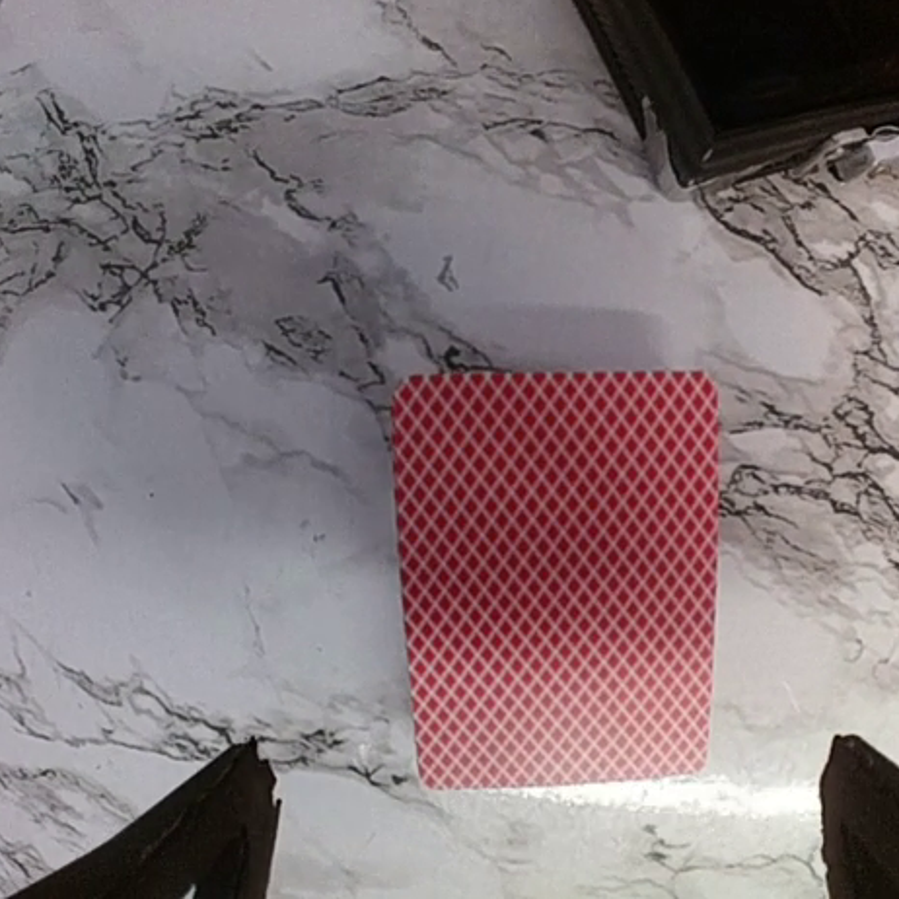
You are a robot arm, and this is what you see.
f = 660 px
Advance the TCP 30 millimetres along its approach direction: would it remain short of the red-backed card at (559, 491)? Yes
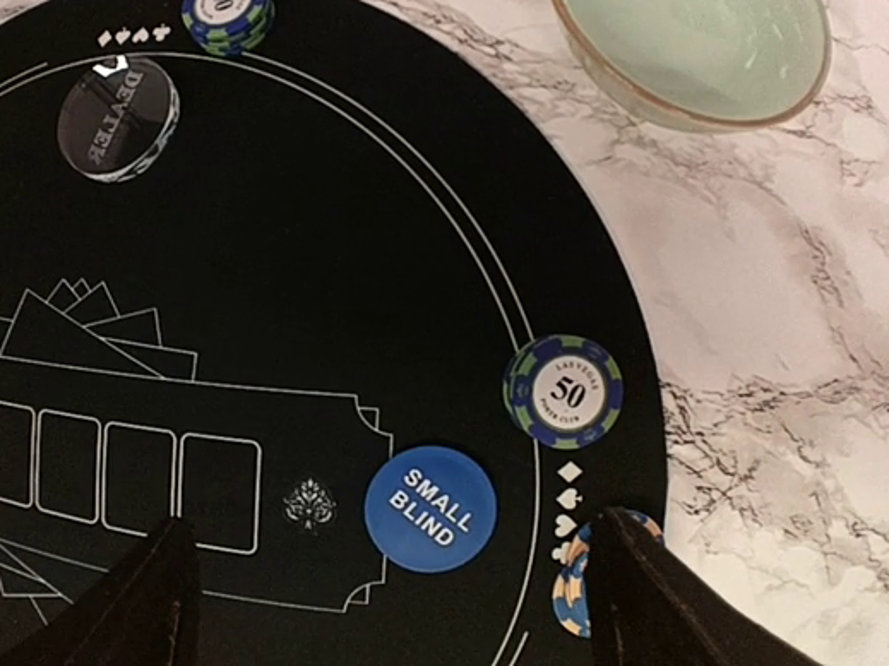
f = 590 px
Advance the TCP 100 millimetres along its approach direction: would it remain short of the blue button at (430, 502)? No
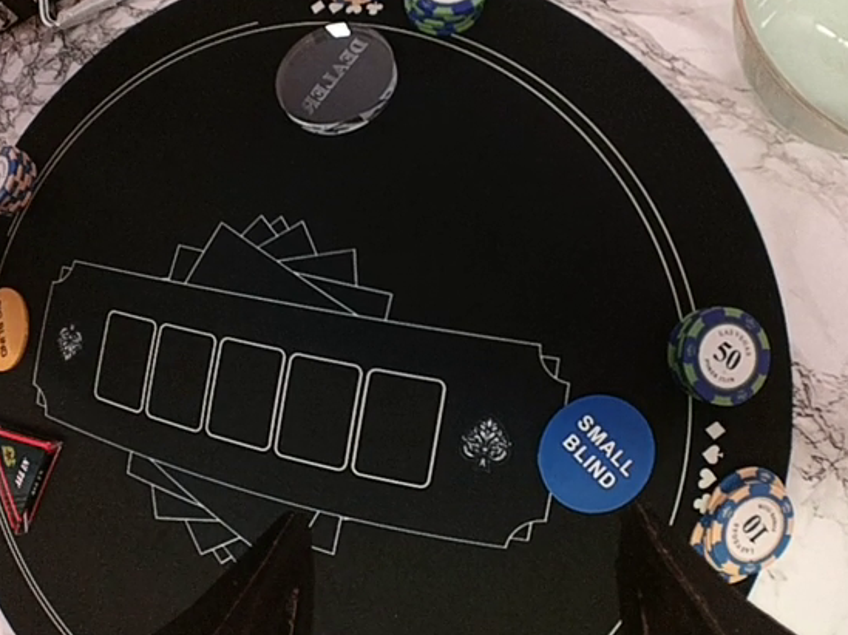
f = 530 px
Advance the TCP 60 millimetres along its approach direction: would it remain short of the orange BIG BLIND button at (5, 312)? Yes
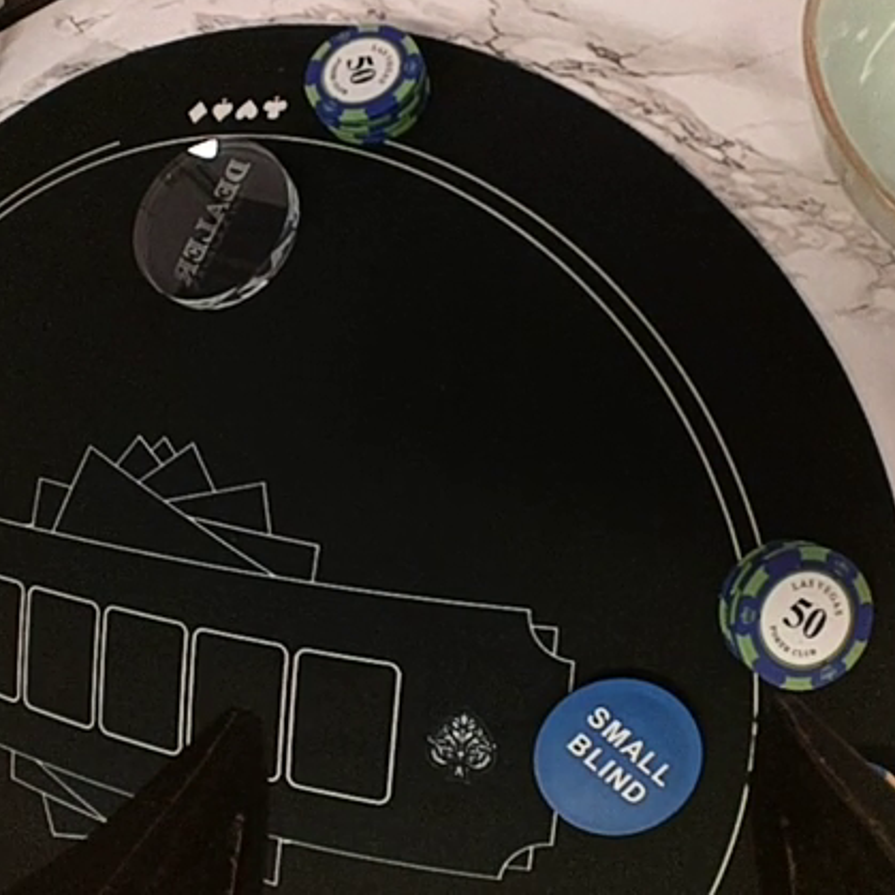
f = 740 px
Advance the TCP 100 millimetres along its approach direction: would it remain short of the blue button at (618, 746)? No
